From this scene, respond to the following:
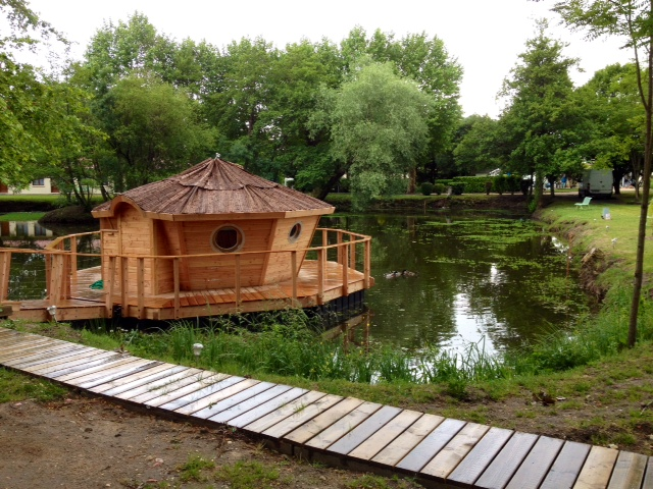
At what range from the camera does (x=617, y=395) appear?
556cm

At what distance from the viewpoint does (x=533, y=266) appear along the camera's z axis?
1936 cm

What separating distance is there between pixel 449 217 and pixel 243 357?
33.4 meters

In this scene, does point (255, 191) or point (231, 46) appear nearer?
point (255, 191)

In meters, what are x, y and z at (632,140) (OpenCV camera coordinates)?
(16.67, -5.71, 32.59)

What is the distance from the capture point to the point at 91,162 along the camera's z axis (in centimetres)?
3628

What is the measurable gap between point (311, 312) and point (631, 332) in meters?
6.39

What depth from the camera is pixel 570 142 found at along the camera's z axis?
38281mm

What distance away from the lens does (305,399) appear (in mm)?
5117

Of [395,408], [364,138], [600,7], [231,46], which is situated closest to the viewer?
[395,408]

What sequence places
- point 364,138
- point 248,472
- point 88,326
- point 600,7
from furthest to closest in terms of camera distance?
point 364,138 → point 88,326 → point 600,7 → point 248,472

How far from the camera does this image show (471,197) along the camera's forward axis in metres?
46.7

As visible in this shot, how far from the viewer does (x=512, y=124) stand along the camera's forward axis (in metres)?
40.5

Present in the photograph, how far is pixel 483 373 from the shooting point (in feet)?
23.1

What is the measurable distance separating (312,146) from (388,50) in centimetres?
1138

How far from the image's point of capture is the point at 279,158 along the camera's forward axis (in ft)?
142

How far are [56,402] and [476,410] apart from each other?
367 cm

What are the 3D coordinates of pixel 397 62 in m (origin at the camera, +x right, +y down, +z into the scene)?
(5.86, -15.04, 49.34)

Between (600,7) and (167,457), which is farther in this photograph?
(600,7)

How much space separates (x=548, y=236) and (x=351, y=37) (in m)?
28.9

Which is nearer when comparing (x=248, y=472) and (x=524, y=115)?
(x=248, y=472)

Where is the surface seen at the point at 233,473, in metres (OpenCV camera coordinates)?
(-0.61, 1.50, 3.90)

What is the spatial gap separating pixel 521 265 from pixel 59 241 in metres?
14.0
